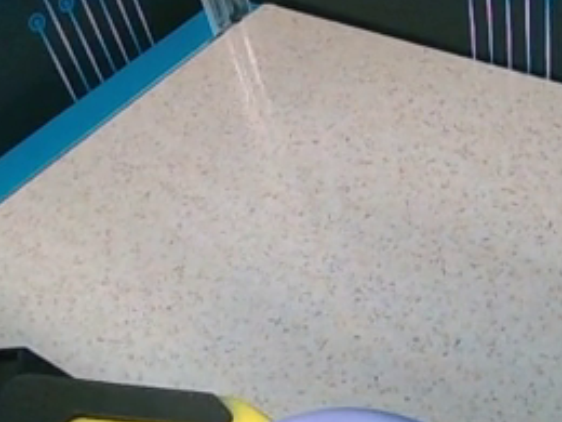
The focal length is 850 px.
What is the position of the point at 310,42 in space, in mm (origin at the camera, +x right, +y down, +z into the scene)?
(29, -169, 848)

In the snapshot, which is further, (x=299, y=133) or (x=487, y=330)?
(x=299, y=133)

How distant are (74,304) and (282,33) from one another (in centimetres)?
37.2

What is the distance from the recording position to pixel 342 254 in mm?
625

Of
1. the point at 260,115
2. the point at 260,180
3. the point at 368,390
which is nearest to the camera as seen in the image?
the point at 368,390

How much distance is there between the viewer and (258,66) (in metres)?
0.837

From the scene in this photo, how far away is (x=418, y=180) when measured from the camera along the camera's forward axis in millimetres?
665

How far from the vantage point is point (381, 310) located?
1.900 feet

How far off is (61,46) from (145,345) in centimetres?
38.0

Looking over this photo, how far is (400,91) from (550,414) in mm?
346

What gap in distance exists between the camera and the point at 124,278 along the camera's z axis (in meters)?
0.660

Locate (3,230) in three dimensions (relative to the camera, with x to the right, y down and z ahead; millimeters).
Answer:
(-244, 17, 739)

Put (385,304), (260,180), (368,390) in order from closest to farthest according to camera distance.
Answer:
(368,390) < (385,304) < (260,180)

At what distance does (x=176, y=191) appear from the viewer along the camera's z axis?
723mm

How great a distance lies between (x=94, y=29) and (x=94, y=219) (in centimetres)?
24.8

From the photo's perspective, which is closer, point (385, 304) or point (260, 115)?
point (385, 304)

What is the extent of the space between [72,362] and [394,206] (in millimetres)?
265

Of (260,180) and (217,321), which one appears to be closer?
(217,321)

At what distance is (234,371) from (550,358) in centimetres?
20.3

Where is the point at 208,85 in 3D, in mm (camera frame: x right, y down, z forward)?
(-71, -123, 831)

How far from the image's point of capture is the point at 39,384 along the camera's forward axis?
0.141 m

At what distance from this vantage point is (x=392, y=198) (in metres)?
0.657

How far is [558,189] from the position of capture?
2.044ft
